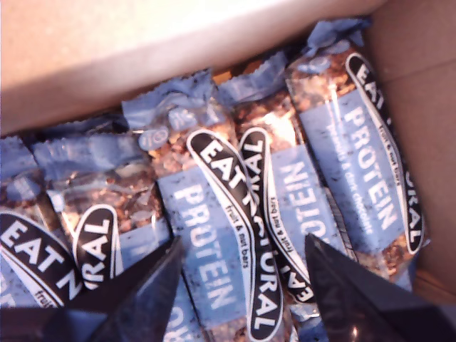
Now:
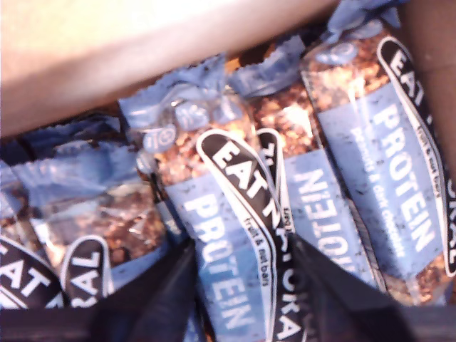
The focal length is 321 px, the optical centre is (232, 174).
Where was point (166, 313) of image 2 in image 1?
on the gripper
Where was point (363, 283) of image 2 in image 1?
on the gripper
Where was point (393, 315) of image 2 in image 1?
on the gripper
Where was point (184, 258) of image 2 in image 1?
on the gripper
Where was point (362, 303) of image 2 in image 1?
on the gripper
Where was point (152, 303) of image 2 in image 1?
on the gripper
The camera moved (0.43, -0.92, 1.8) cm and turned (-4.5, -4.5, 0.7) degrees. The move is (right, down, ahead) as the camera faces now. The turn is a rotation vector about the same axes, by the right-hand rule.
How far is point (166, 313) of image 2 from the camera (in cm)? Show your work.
Same point in image 1: it moves with the camera, so can't triangulate
Estimated depth ≈ 8.7 cm
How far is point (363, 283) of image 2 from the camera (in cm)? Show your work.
Same point in image 1: it moves with the camera, so can't triangulate
Estimated depth ≈ 9.0 cm
